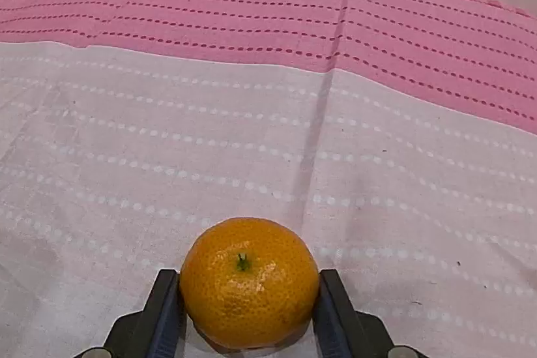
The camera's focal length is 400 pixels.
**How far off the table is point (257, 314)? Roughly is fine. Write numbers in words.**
Twenty-two millimetres.

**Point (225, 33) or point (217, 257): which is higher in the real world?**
Point (217, 257).

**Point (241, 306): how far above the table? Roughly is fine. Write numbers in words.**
Twenty-four millimetres.

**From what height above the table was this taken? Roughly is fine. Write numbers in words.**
One hundred twenty-one millimetres.

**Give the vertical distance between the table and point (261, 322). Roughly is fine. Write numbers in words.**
Twenty-one millimetres.

